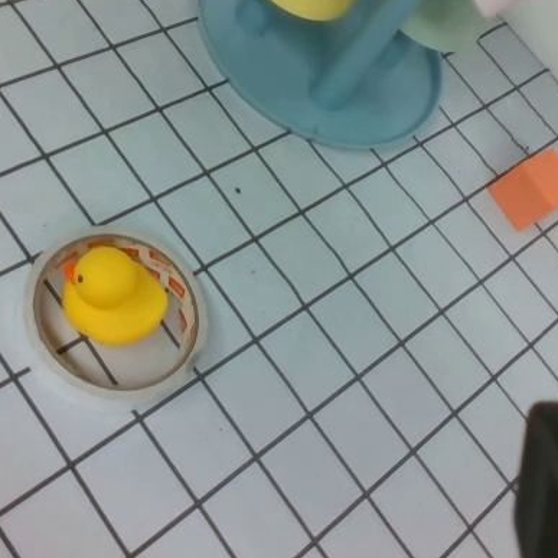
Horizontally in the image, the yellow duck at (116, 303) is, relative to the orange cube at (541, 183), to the left.
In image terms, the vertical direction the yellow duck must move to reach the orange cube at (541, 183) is up.
